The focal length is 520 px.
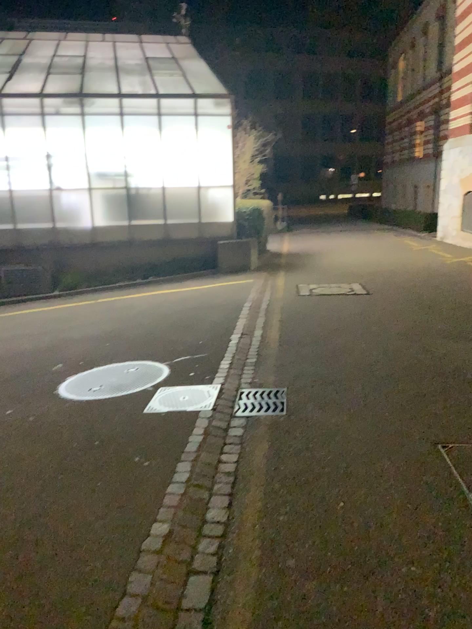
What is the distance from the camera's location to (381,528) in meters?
2.39

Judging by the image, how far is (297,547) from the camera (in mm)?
2279

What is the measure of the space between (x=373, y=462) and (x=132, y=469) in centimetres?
137

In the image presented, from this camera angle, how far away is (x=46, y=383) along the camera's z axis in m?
4.74

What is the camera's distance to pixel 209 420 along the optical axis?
364 centimetres

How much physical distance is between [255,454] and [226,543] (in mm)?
831

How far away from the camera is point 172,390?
13.9ft

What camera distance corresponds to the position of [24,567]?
2.21 m

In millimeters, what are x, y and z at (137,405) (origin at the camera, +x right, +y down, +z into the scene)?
(-738, 743, 3979)

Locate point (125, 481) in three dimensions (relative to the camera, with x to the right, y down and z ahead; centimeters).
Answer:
(-60, 95, 285)

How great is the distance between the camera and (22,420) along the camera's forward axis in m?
3.89

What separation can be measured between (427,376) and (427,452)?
141 centimetres

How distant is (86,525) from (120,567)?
14.8 inches

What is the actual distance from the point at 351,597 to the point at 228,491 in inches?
36.0

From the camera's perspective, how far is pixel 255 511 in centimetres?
256

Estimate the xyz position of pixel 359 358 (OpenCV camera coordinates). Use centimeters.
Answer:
(113, 47, 480)

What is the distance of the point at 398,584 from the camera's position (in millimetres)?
2041
